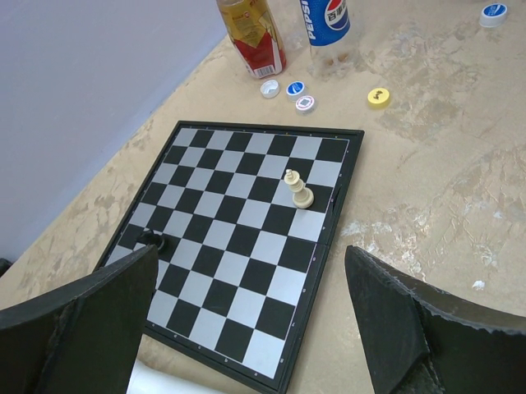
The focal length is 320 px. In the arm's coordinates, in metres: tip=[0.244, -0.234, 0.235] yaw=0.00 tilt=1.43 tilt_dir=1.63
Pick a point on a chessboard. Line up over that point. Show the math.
Chessboard: at (243, 254)
Spot straight below the gripper: (339, 333)
Offset right in the picture ≈ -0.097 m
Offset up in the picture ≈ 0.091 m
Picture right, in the arm's axes = (cos(yaw), sin(yaw)) = (cos(0.00), sin(0.00)) = (1.000, 0.000)
Picture up, in the arm's axes = (-sin(yaw), cos(yaw)) = (0.000, 1.000)
Move = offset right × picture right + offset up × picture up = -0.097 × (1.000, 0.000) + 0.091 × (0.000, 1.000) = (-0.097, 0.091) m
New position = tip + move = (0.244, -0.234) + (-0.097, 0.091) = (0.147, -0.143) m
Distance to move = √((-0.097)² + 0.091²) = 0.133 m
Lined up before moving (within 0.02 m)? 0.133 ≥ 0.02, so no
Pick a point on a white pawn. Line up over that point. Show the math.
White pawn: at (302, 197)
Spot straight below the gripper: (339, 333)
Offset right in the picture ≈ -0.018 m
Offset up in the picture ≈ 0.141 m
Picture right, in the arm's axes = (cos(yaw), sin(yaw)) = (cos(0.00), sin(0.00)) = (1.000, 0.000)
Picture up, in the arm's axes = (-sin(yaw), cos(yaw)) = (0.000, 1.000)
Move = offset right × picture right + offset up × picture up = -0.018 × (1.000, 0.000) + 0.141 × (0.000, 1.000) = (-0.018, 0.141) m
New position = tip + move = (0.244, -0.234) + (-0.018, 0.141) = (0.226, -0.093) m
Distance to move = √((-0.018)² + 0.141²) = 0.142 m
Lined up before moving (within 0.02 m)? 0.142 ≥ 0.02, so no
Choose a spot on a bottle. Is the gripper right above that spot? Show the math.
Bottle: at (255, 36)
Spot straight below the gripper: (339, 333)
Offset right in the picture ≈ -0.059 m
Offset up in the picture ≈ 0.417 m
Picture right, in the arm's axes = (cos(yaw), sin(yaw)) = (cos(0.00), sin(0.00)) = (1.000, 0.000)
Picture up, in the arm's axes = (-sin(yaw), cos(yaw)) = (0.000, 1.000)
Move = offset right × picture right + offset up × picture up = -0.059 × (1.000, 0.000) + 0.417 × (0.000, 1.000) = (-0.059, 0.417) m
New position = tip + move = (0.244, -0.234) + (-0.059, 0.417) = (0.185, 0.183) m
Distance to move = √((-0.059)² + 0.417²) = 0.421 m
Lined up (within 0.02 m)? 0.421 ≥ 0.02, so no
